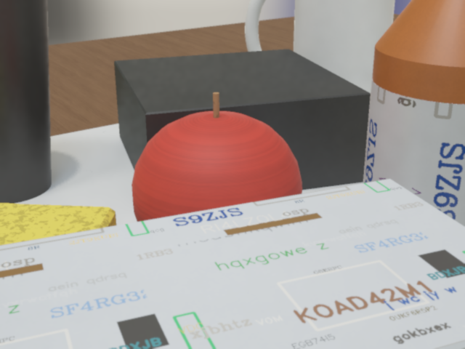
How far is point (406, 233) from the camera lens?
0.15 metres

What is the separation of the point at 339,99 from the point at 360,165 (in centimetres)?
4.3

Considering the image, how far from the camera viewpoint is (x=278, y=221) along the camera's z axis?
0.521 feet

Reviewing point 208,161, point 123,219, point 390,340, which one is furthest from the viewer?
point 123,219

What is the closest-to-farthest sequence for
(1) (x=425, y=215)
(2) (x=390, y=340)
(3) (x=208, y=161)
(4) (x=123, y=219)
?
1. (2) (x=390, y=340)
2. (1) (x=425, y=215)
3. (3) (x=208, y=161)
4. (4) (x=123, y=219)

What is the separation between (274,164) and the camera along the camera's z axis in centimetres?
25.0

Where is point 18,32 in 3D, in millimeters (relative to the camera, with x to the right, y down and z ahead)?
(-103, -68, 309)

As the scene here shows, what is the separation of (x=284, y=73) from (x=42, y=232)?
0.644ft

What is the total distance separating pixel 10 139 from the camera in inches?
12.92

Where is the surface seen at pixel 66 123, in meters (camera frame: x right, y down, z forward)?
(-0.789, -0.240, 3.058)

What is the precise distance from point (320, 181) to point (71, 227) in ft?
0.52

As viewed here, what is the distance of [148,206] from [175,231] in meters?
0.10

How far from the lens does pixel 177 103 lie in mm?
330

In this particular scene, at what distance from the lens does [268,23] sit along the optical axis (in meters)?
5.58

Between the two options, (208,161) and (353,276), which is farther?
(208,161)

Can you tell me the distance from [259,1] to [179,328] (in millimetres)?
383

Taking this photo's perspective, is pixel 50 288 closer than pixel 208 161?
Yes

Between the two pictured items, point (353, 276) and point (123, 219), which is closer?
point (353, 276)

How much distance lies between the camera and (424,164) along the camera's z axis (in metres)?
0.24

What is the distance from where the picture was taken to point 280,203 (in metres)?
0.17

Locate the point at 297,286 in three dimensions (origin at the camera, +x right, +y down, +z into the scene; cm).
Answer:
(1.3, 2.3, 13.2)

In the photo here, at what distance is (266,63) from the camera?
1.349ft
